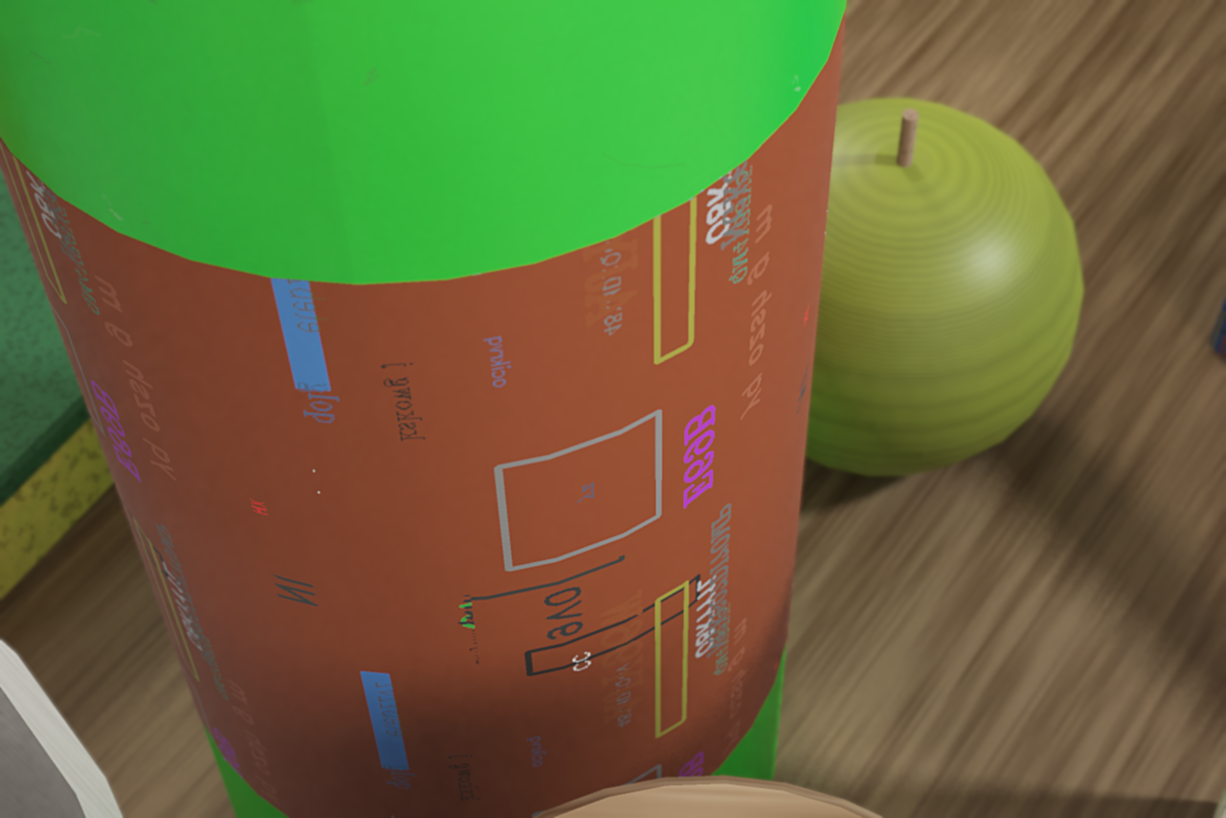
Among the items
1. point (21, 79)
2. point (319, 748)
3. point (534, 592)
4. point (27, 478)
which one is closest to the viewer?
point (21, 79)

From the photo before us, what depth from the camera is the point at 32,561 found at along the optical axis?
0.340m

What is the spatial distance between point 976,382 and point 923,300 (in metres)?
0.017

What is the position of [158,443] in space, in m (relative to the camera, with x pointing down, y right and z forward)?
(0.003, -0.047, 0.206)

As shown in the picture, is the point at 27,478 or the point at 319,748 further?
the point at 27,478

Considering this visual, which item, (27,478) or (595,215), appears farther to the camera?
(27,478)

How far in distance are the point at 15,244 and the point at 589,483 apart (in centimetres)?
18.8

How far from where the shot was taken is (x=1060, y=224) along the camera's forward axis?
32.2 cm

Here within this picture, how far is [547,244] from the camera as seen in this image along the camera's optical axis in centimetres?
17.4

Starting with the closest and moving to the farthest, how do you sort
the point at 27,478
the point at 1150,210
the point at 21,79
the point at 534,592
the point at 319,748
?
the point at 21,79, the point at 534,592, the point at 319,748, the point at 27,478, the point at 1150,210

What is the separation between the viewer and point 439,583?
21.0cm

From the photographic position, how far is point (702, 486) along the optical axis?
21.6 centimetres

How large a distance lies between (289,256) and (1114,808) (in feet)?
0.624

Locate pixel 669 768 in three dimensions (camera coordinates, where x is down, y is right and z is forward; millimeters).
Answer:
(46, 7, 260)

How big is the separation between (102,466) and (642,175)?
0.198 metres

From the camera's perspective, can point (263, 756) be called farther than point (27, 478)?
No

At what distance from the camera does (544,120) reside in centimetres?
16.2

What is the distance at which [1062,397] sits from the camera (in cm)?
36.1

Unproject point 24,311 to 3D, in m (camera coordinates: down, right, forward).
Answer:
(-0.017, -0.101, 0.345)

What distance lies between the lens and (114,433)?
0.707ft

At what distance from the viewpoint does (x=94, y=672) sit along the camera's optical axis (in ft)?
1.082

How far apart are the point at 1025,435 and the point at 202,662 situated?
0.166 m

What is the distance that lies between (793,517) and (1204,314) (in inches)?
5.91
